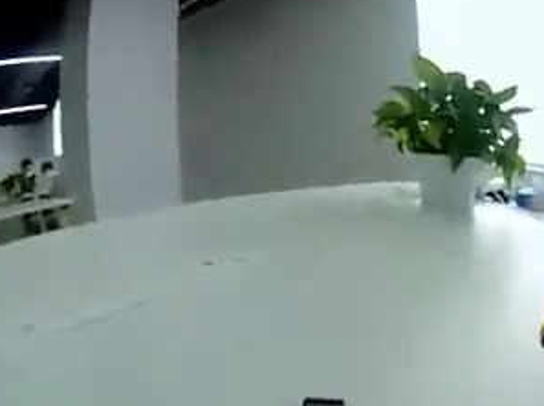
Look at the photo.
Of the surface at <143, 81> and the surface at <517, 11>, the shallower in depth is the surface at <517, 11>.
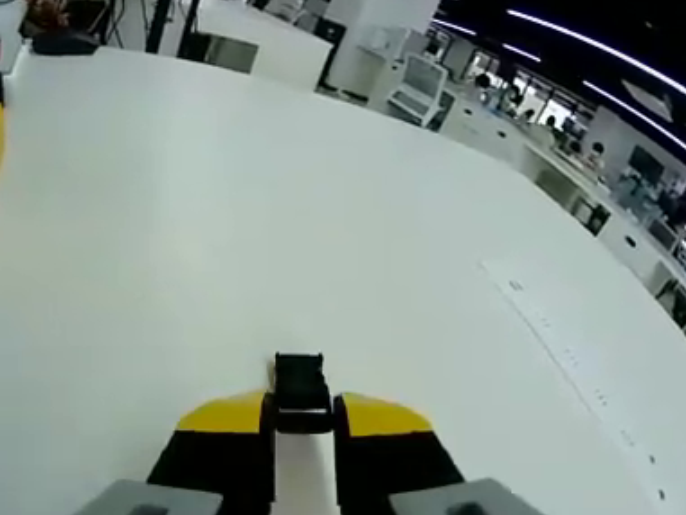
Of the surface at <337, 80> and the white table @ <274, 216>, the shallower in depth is the white table @ <274, 216>.
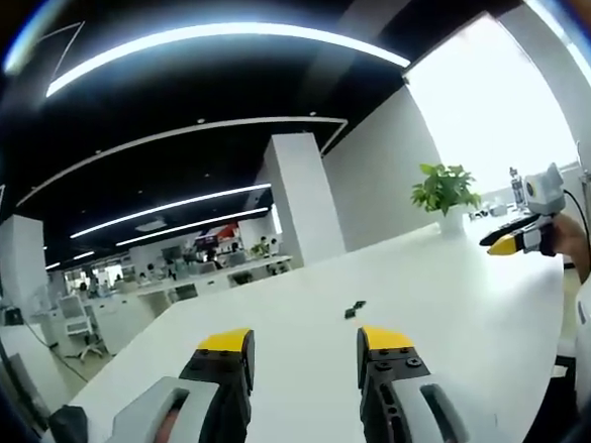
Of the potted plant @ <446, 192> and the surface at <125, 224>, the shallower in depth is the potted plant @ <446, 192>.
